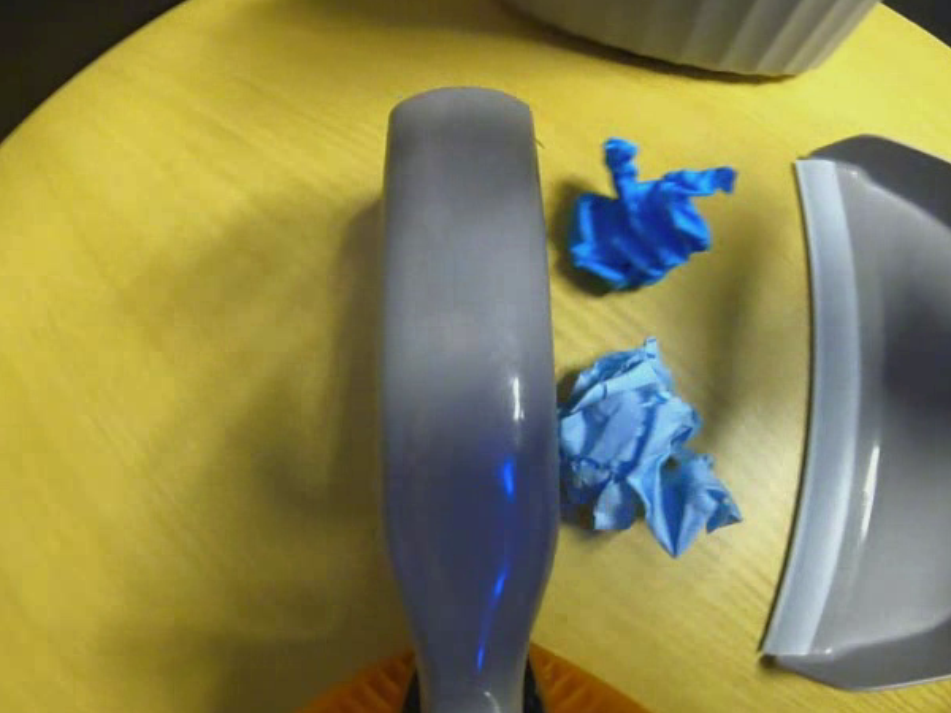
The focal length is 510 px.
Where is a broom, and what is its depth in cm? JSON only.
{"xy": [463, 385], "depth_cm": 8.2}
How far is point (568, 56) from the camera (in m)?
0.147
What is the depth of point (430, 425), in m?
0.082
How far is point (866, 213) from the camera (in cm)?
13.8
